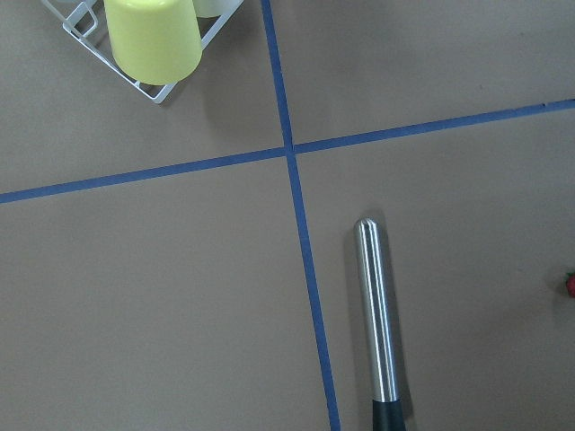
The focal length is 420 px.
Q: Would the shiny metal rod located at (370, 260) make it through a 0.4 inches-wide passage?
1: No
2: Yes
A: 1
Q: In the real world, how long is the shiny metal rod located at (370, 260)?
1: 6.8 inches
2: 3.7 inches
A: 1
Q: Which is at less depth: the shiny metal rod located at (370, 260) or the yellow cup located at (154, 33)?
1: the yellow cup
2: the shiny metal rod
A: 1
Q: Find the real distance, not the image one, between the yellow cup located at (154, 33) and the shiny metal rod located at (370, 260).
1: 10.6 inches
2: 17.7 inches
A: 1
